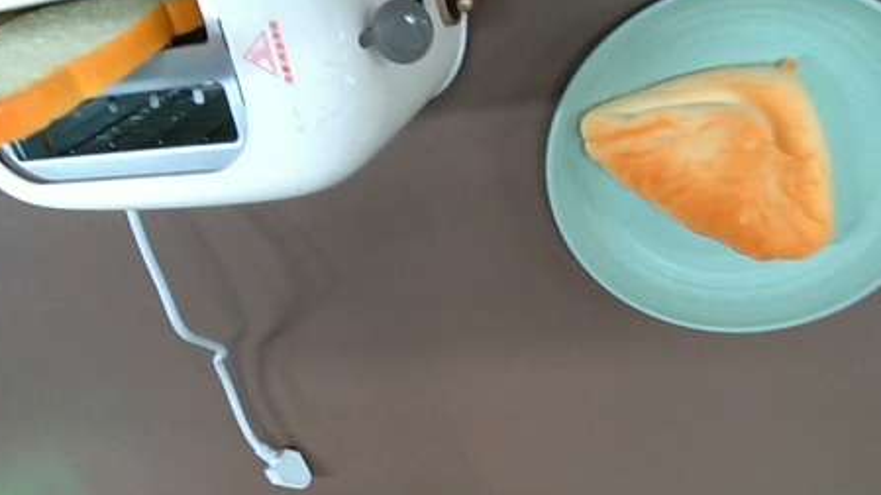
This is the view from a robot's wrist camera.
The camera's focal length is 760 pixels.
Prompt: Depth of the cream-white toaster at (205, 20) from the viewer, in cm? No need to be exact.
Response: About 29 centimeters.

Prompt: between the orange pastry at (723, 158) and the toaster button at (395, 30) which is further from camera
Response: The orange pastry.

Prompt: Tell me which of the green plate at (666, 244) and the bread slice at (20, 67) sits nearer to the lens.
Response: The bread slice.

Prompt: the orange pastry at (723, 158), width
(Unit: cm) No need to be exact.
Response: About 10 centimeters.

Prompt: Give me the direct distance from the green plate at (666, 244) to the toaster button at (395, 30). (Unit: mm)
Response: About 235 millimeters.

